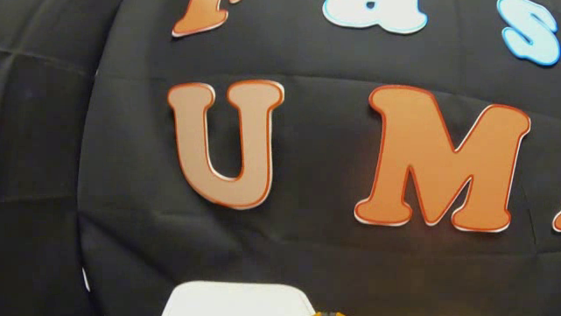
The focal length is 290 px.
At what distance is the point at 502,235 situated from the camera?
486 mm

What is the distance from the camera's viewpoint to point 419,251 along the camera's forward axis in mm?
550

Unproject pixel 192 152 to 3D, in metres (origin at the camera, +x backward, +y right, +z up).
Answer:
(-0.664, -0.215, 0.017)

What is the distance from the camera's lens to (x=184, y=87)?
660 mm

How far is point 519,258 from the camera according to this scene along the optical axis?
47.4 centimetres

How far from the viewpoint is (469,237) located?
0.51 meters

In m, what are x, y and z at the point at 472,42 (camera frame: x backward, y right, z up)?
(-0.486, 0.422, 0.322)

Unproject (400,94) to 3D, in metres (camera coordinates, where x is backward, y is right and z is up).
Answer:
(-0.526, 0.240, 0.153)

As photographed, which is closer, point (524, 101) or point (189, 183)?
point (524, 101)

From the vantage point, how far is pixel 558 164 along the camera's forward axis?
422 millimetres

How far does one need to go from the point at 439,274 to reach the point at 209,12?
978 mm

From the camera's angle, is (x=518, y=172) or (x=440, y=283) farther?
(x=440, y=283)

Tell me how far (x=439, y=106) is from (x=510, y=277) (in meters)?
0.55

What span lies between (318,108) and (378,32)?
0.25m

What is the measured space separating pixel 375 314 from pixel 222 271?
444 mm

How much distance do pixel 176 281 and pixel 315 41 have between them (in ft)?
2.79

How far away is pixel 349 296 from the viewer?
24.44 inches

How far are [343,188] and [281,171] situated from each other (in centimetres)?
14.1

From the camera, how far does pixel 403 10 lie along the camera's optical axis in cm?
53.5

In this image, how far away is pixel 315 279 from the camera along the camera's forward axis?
0.64 m

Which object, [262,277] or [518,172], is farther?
[262,277]
